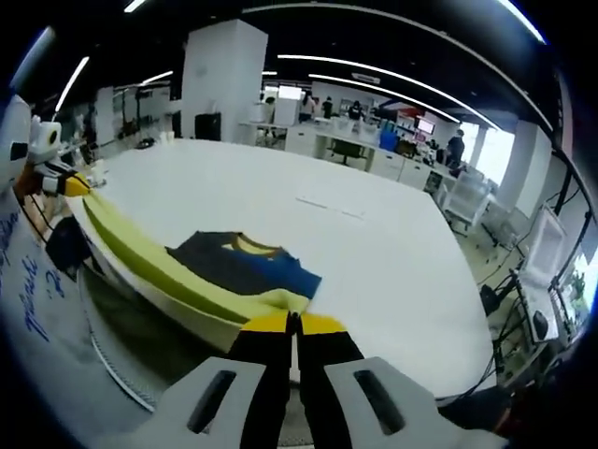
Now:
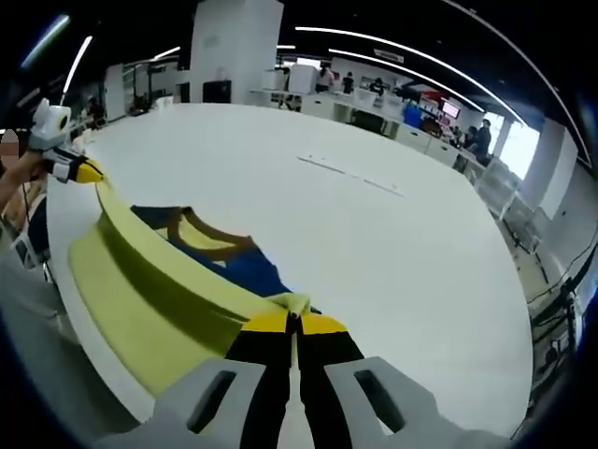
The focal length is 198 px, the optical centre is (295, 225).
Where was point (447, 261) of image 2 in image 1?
[397, 255]
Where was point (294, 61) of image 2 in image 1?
[276, 86]
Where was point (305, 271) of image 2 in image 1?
[312, 263]
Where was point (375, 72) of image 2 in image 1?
[353, 94]
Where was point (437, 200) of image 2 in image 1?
[396, 217]
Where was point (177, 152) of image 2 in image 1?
[208, 192]
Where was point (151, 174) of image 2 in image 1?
[195, 209]
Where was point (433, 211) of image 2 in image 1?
[390, 226]
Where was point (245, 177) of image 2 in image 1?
[266, 212]
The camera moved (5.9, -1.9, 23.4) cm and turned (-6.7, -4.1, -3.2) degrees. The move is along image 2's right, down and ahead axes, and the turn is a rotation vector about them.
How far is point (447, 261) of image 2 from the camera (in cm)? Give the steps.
Match in image 1: (397, 255)
Lens distortion: too large to triangulate
Depth ≈ 27.6 cm
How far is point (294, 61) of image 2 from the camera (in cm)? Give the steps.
Match in image 1: (276, 86)
Lens distortion: too large to triangulate
Depth ≈ 404.5 cm
